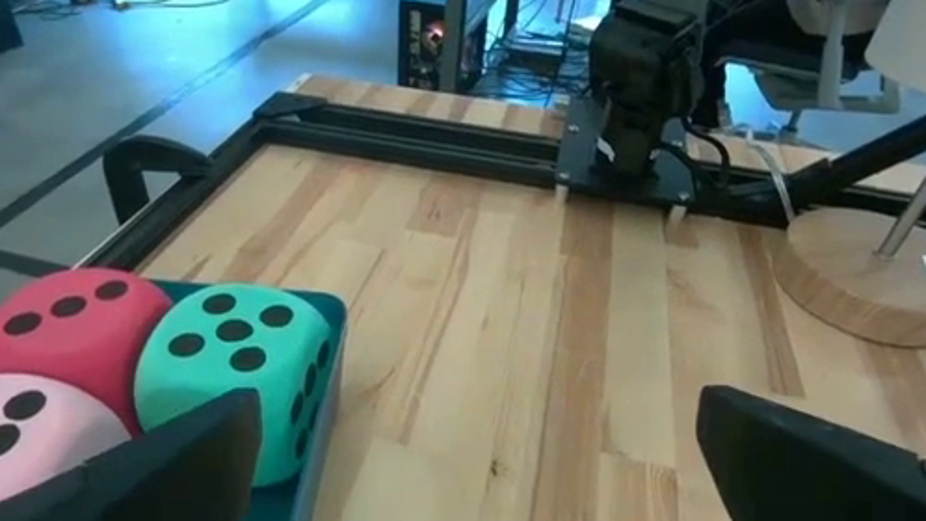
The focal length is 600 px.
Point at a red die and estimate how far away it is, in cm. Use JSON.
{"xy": [67, 330], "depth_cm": 29.4}
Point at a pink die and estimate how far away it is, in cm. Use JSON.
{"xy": [6, 428], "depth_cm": 24.9}
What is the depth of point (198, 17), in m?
3.543
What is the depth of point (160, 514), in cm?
7.4
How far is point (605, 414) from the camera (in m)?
0.376
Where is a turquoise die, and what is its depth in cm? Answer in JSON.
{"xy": [240, 337], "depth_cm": 29.7}
